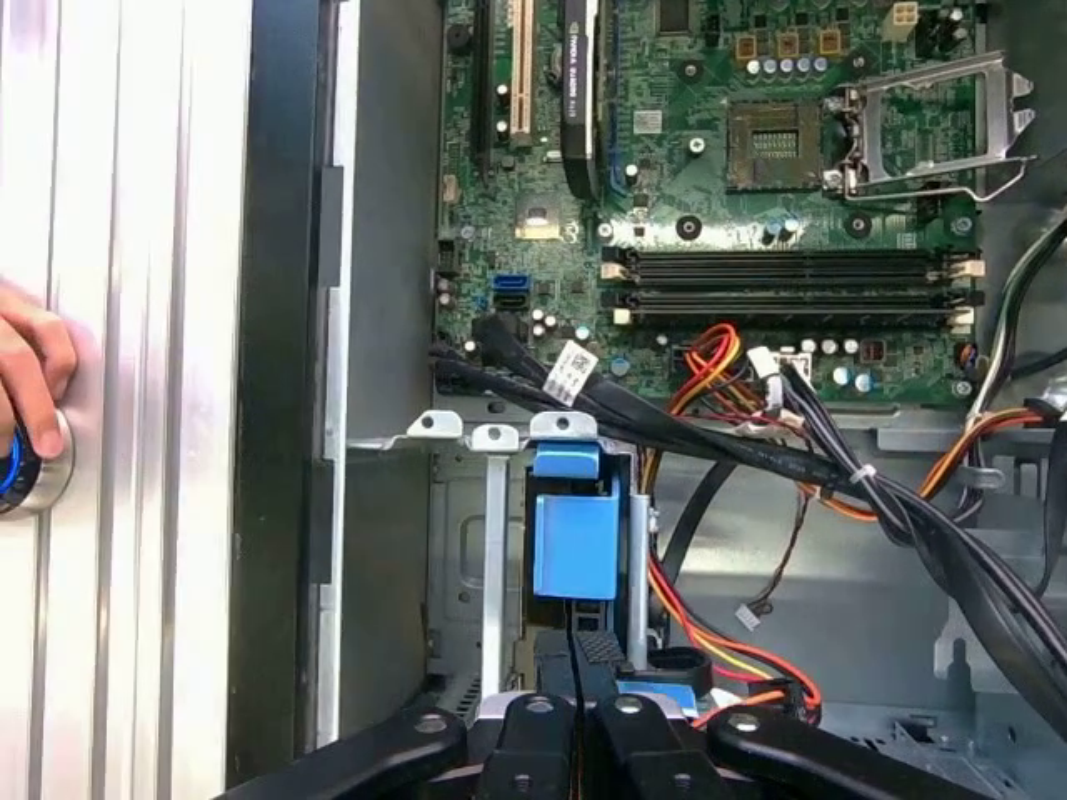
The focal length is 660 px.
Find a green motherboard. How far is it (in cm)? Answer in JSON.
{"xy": [717, 134], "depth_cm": 30.7}
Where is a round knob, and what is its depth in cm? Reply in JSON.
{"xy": [35, 482], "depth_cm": 35.5}
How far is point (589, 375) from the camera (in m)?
0.24
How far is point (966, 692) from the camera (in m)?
0.30
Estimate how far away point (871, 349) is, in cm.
28.8
